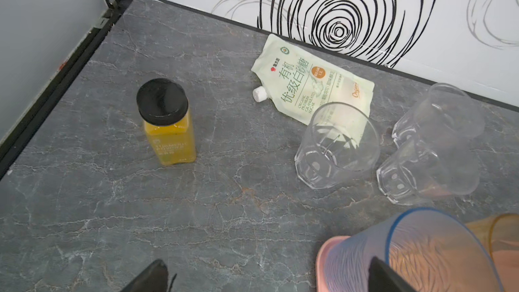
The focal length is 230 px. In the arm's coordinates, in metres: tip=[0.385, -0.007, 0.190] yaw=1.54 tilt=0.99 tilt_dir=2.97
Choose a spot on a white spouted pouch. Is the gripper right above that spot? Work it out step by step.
White spouted pouch: pixel (304, 82)
Spot straight below the gripper: (231, 275)
Offset right in the picture ≈ 0.099 m
Offset up in the picture ≈ 0.263 m
Picture right, in the arm's axes = (cos(yaw), sin(yaw)) = (cos(1.54), sin(1.54)) = (0.031, 1.000)
Picture up, in the arm's axes = (-sin(yaw), cos(yaw)) = (-1.000, 0.031)
Move = offset right * picture right + offset up * picture up = 0.099 * (0.031, 1.000) + 0.263 * (-1.000, 0.031) = (-0.260, 0.107) m
New position = tip + move = (0.385, -0.007) + (-0.260, 0.107) = (0.125, 0.100) m
Length of the move = sqrt((-0.260)^2 + 0.107^2) = 0.281 m
Lined up (within 0.02 m)? 0.281 >= 0.02, so no
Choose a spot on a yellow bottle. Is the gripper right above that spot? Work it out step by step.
Yellow bottle: pixel (163, 105)
Spot straight below the gripper: (231, 275)
Offset right in the picture ≈ -0.079 m
Offset up in the picture ≈ 0.125 m
Picture right, in the arm's axes = (cos(yaw), sin(yaw)) = (cos(1.54), sin(1.54)) = (0.031, 1.000)
Picture up, in the arm's axes = (-sin(yaw), cos(yaw)) = (-1.000, 0.031)
Move = offset right * picture right + offset up * picture up = -0.079 * (0.031, 1.000) + 0.125 * (-1.000, 0.031) = (-0.127, -0.075) m
New position = tip + move = (0.385, -0.007) + (-0.127, -0.075) = (0.258, -0.082) m
Length of the move = sqrt((-0.127)^2 + (-0.075)^2) = 0.147 m
Lined up (within 0.02 m)? 0.147 >= 0.02, so no
